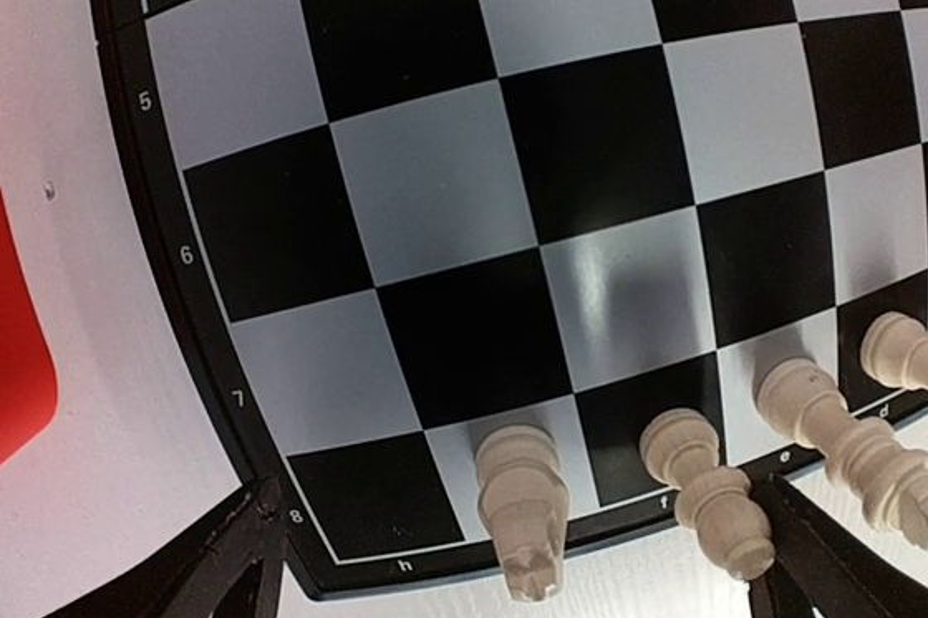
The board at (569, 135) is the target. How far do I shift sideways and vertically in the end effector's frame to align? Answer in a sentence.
Move the gripper 1.0 cm to the right and 6.0 cm up.
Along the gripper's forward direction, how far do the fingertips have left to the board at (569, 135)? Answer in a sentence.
For the fingertips to be even with the board at (569, 135), the arm must advance 3.7 cm.
